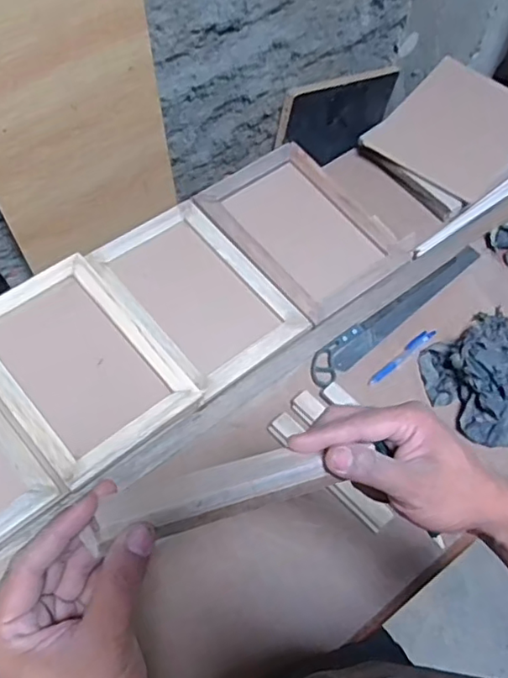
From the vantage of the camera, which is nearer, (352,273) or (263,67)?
(352,273)

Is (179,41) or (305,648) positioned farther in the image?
(179,41)

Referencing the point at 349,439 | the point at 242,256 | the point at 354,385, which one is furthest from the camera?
the point at 242,256

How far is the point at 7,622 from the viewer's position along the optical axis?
10.48 inches

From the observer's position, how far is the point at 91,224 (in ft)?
3.615

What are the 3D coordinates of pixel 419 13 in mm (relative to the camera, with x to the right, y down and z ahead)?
(361, -699, 1385)

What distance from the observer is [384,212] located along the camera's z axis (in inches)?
38.57

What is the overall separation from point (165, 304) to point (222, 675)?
0.511m

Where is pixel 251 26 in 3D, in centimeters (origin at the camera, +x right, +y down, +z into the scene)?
(-0.7, -56.4, 115.0)

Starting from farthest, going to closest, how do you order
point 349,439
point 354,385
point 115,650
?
point 354,385
point 349,439
point 115,650

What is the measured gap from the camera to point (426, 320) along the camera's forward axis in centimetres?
88.4

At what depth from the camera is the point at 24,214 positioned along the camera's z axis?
3.284 feet

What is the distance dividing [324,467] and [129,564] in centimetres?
14.4

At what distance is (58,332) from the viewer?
31.34 inches

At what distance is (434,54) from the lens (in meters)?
1.403

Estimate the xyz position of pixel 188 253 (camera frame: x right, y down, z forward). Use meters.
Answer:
(-0.102, -0.126, 0.906)

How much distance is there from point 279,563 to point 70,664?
17.93 inches

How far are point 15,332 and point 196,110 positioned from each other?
62.6cm

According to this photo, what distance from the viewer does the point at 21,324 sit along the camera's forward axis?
0.798m

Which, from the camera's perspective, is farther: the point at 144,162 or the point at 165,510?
the point at 144,162

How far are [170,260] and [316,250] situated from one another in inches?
9.01

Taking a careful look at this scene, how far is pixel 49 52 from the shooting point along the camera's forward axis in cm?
86.9

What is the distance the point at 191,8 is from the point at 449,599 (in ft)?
4.552
